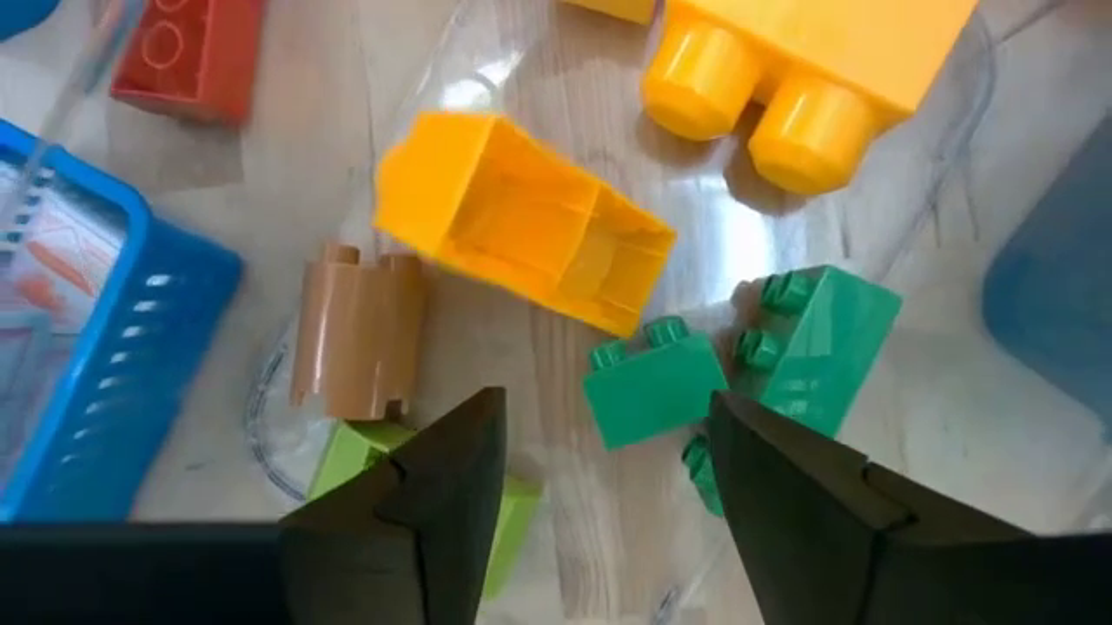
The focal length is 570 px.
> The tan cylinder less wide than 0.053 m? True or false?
true
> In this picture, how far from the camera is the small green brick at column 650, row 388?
0.135 m
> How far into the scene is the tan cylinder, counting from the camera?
0.148 m
